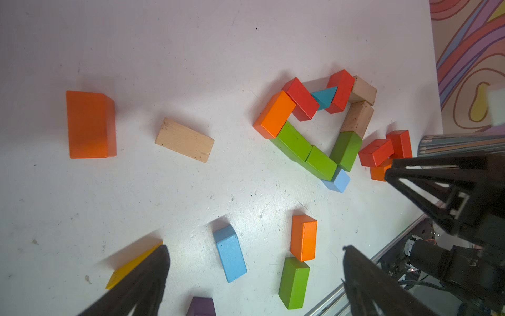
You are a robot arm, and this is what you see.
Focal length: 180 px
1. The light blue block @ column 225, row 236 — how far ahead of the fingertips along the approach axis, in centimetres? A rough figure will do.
10 centimetres along the approach axis.
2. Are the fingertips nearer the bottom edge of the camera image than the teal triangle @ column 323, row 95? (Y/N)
Y.
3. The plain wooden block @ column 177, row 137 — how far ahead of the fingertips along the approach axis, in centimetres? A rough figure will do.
12 centimetres along the approach axis.
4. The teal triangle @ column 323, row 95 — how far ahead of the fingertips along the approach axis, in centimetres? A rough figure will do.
22 centimetres along the approach axis.
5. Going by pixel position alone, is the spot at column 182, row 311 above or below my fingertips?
The spot at column 182, row 311 appears below the fingertips in the picture.
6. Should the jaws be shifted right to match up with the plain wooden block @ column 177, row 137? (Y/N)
N
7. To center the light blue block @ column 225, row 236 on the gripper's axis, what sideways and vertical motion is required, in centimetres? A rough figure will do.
It's 4 centimetres to the left and 11 centimetres down in the gripper's frame.
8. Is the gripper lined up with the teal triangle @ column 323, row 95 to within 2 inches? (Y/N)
N
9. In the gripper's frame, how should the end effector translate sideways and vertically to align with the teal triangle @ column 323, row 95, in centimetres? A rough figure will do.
In gripper coordinates, pointing the fingers straight at the teal triangle @ column 323, row 95 calls for a shift of 11 centimetres to the right and 4 centimetres up.
